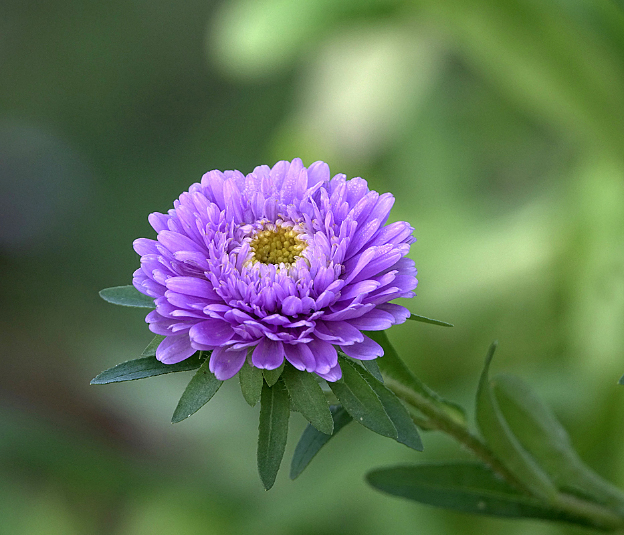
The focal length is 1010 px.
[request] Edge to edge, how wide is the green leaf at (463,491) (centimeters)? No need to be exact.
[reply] 1 cm
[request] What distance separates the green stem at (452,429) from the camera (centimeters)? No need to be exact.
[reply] 23 cm
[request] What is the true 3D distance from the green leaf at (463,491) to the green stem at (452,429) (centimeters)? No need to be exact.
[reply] 3 cm
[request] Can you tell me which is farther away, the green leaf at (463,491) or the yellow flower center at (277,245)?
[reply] The green leaf
